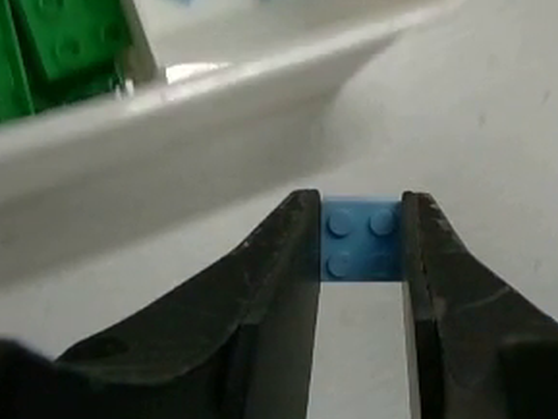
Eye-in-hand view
- the point at (275,327) vs the small blue brick at pixel (362,242) closest: The point at (275,327)
- the point at (273,24)/the point at (288,338) farther from lens: The point at (273,24)
- spatial distance the point at (275,327) to the small blue brick at pixel (362,242): 6.0 cm
- 3D distance between the point at (35,103) and the point at (495,55): 17.8 cm
- d(the point at (288,338), the point at (151,325)): 2.0 cm
- which farther the point at (35,103) vs the point at (495,55): The point at (495,55)
- the point at (24,240) depth (from camera): 27.1 cm
- the point at (151,325) distance to camera: 8.7 cm
